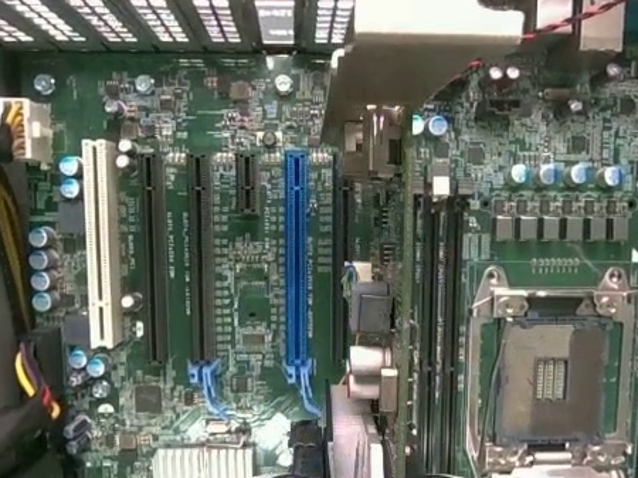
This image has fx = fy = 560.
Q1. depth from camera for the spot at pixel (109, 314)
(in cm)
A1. approximately 23 cm

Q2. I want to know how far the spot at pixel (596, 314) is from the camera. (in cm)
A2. approximately 25 cm

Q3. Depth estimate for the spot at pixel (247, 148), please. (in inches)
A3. approximately 10 in

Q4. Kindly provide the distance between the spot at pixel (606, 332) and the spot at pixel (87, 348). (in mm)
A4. approximately 231 mm

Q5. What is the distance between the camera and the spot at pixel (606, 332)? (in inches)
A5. approximately 10 in

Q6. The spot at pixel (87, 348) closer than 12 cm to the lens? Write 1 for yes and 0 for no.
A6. 0

